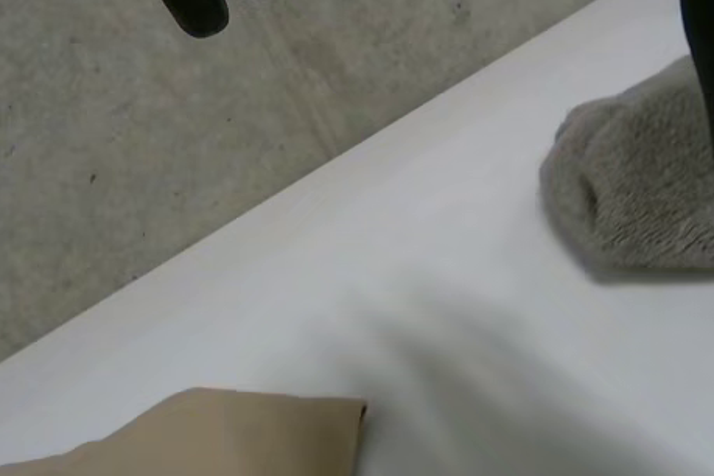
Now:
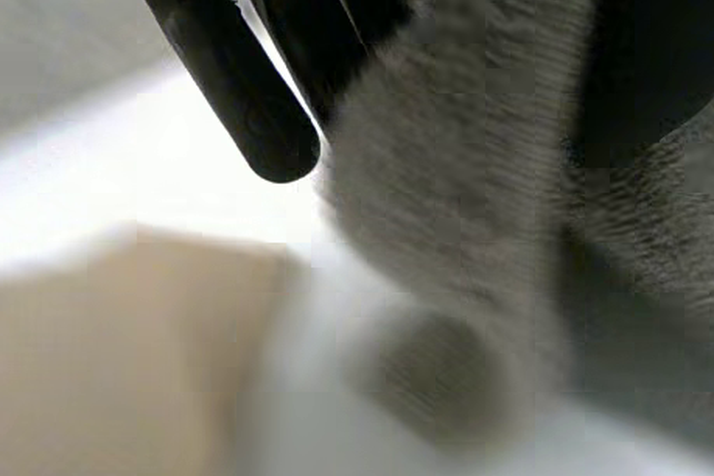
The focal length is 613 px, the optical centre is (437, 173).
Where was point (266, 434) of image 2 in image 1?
out of view
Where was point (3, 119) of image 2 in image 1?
[75, 295]
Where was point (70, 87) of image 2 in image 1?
[137, 257]
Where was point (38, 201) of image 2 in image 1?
[103, 374]
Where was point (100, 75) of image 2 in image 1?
[165, 241]
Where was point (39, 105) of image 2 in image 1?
[109, 277]
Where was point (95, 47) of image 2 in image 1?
[159, 214]
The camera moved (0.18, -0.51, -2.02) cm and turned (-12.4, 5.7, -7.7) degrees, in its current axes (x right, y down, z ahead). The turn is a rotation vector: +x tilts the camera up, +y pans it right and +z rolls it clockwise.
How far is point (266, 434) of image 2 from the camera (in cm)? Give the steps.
Same point in image 1: out of view, so can't triangulate
Depth by eye ≈ 19.0 cm
